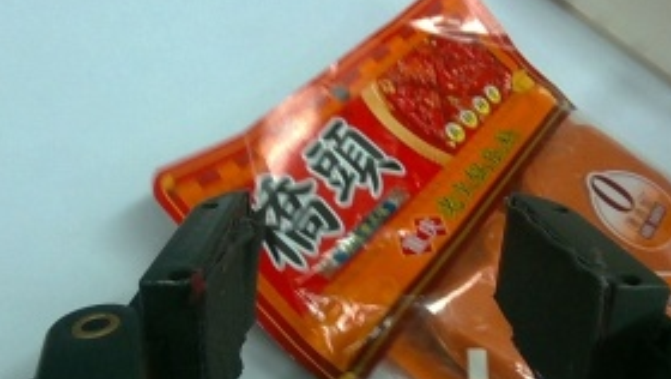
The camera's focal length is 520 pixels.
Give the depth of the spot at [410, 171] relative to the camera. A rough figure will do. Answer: The depth is 19 centimeters.
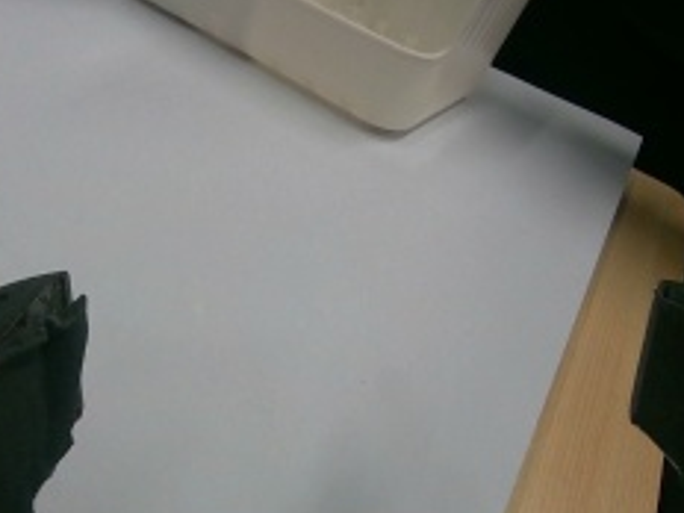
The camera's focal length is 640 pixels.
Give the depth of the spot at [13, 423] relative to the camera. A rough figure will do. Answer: The depth is 7 centimeters.
